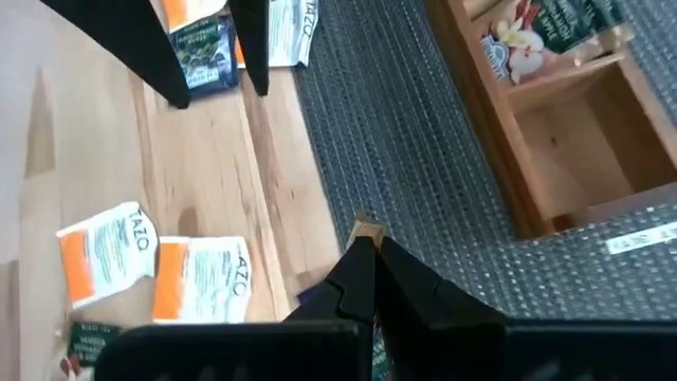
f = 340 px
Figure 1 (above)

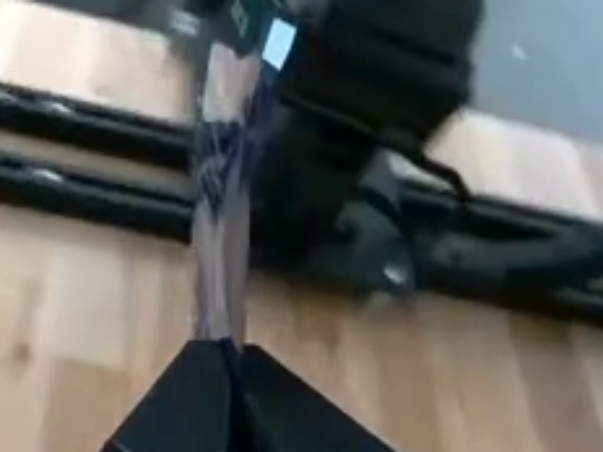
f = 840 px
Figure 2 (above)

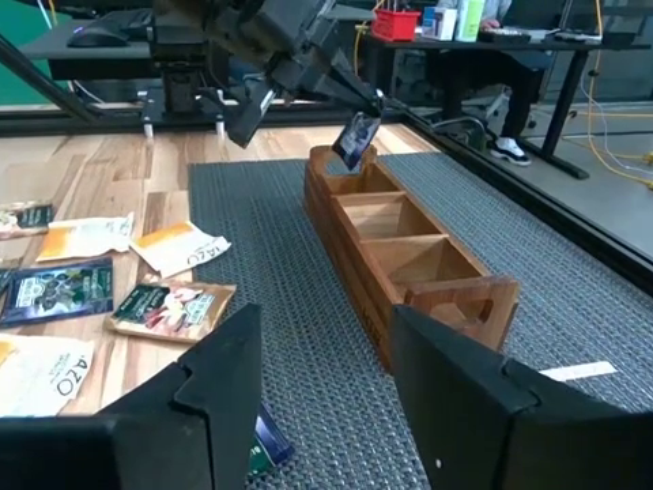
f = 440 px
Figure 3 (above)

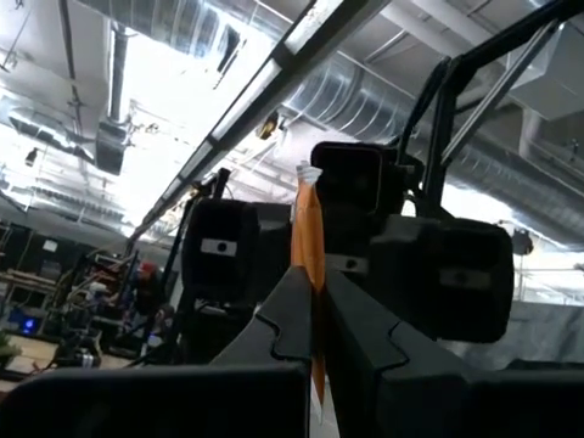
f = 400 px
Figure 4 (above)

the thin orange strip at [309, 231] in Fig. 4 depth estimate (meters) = 0.103
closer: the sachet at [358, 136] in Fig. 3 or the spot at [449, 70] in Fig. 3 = sachet at [358, 136] in Fig. 3
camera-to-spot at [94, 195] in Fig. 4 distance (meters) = 5.344
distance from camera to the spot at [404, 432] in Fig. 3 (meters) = 0.246
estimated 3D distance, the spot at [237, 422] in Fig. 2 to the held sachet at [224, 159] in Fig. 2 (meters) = 0.035
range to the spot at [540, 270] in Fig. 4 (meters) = 3.554
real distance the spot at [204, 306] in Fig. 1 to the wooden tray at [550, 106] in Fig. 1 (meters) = 0.276
